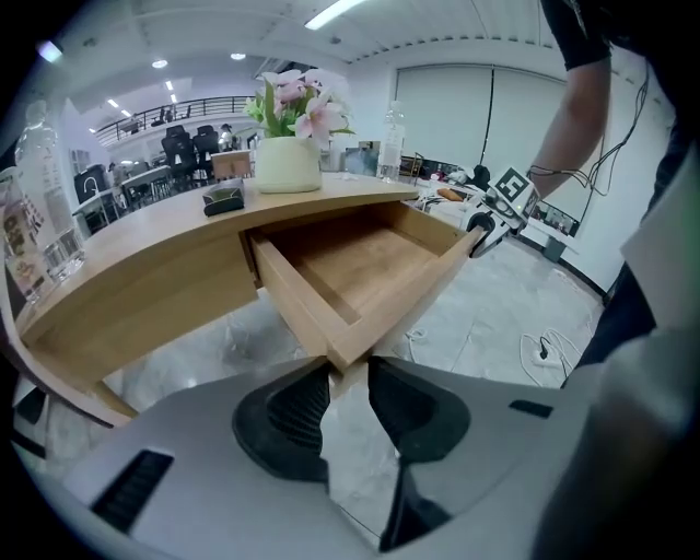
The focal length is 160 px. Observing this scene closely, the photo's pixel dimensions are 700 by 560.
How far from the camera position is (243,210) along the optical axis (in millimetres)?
149

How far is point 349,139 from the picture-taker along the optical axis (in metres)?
3.157

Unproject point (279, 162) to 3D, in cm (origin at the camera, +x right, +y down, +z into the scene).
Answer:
(-9.7, -16.2, 19.2)

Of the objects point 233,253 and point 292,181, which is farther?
point 292,181

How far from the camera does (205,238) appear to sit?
0.416 feet

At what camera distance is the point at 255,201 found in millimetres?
177

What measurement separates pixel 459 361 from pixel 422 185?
9.835 ft

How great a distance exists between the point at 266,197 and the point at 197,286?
0.140 m

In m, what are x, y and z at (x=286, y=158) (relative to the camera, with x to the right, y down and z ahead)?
(-0.087, -0.166, 0.190)

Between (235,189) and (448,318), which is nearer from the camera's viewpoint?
(235,189)

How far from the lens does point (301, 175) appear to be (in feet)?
0.691

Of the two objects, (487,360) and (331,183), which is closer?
(331,183)

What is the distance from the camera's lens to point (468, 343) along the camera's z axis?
541 millimetres

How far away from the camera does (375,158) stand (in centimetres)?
269.8

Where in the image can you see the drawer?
(365,264)

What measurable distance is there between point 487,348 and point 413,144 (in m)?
3.506

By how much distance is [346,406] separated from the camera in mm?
386

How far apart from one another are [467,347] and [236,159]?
10.970 ft
